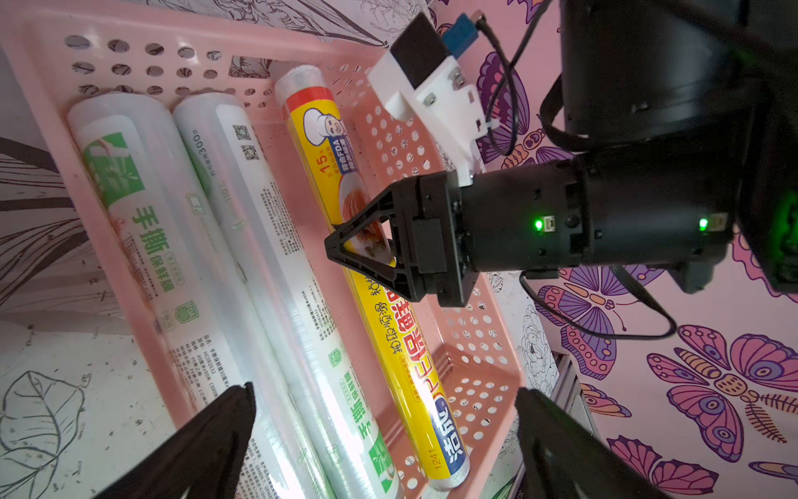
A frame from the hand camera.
Which lateral side of the pink basket at (67,42), as seen in the photo, are the fingertips on?
Answer: Right
is the gripper right of the roll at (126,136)?
Answer: Yep
In the camera frame, which vertical direction should the end effector take to reach the pink basket at (67,42): down or up?
Answer: Up
